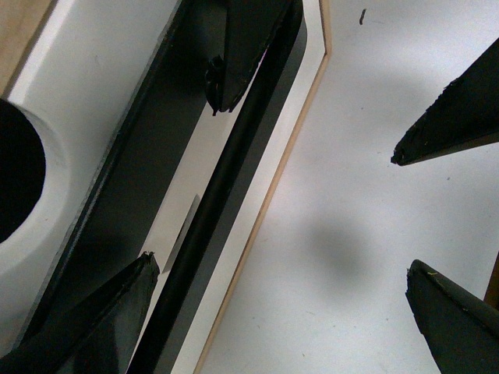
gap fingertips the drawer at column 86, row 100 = 7.0 centimetres
